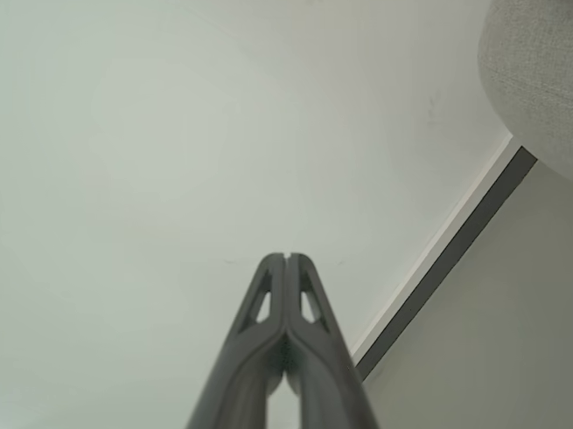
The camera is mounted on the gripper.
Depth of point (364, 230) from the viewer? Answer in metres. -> 0.730
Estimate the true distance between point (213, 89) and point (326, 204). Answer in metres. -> 0.249
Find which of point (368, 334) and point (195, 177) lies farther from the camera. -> point (368, 334)
